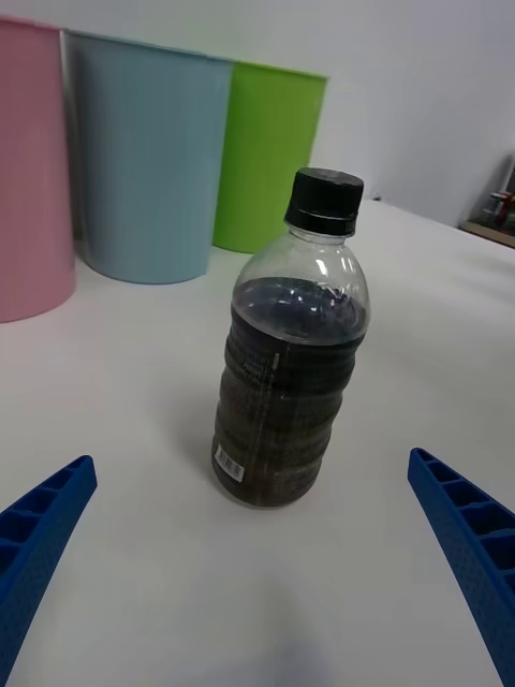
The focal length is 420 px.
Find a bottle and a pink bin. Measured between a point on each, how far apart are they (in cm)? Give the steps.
Bottle: pixel (299, 318), depth ≈ 18.4 cm
Pink bin: pixel (37, 247), depth ≈ 36.1 cm
Difference across the image ≈ 22.0 cm
Depth difference = 36.1 - 18.4 = 17.7 cm
Distance = √(difference across the image² + depth difference²) = √(22.0² + 17.7²) = 28.2 cm
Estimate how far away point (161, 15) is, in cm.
48.4
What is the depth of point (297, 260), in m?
0.187
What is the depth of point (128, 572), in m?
0.207
